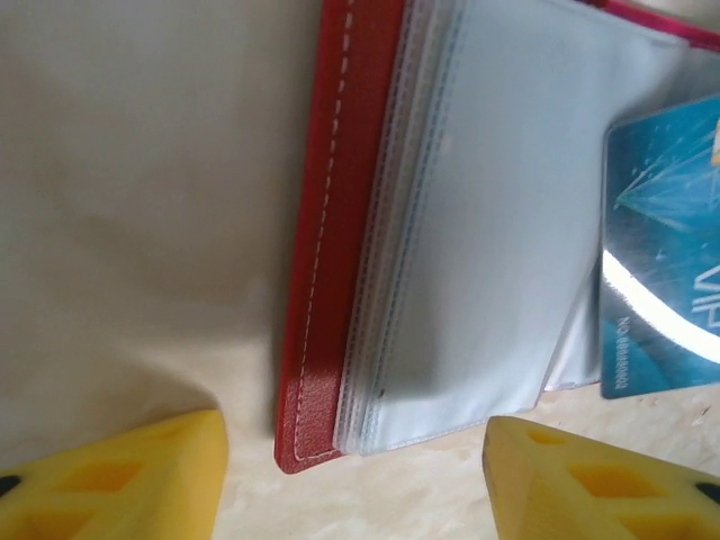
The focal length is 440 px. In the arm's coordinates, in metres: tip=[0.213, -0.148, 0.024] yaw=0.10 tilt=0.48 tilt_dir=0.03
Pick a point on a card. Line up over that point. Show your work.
Card: pixel (664, 259)
Spot straight below the gripper: (352, 428)
Gap right in the picture ≈ 0.083 m
Gap up in the picture ≈ 0.026 m
Picture right, in the arm's axes = (cos(yaw), sin(yaw)) = (cos(0.10), sin(0.10)) = (0.995, 0.100)
Picture up, in the arm's axes = (-sin(yaw), cos(yaw)) = (-0.100, 0.995)
Move = gap right × picture right + gap up × picture up = 0.083 × (0.995, 0.100) + 0.026 × (-0.100, 0.995) = (0.080, 0.034) m
New position = tip + move = (0.213, -0.148) + (0.080, 0.034) = (0.293, -0.114) m
Distance to move = √(0.080² + 0.034²) = 0.087 m
Lined up before the move (within 0.02 m)? 0.087 ≥ 0.02, so no
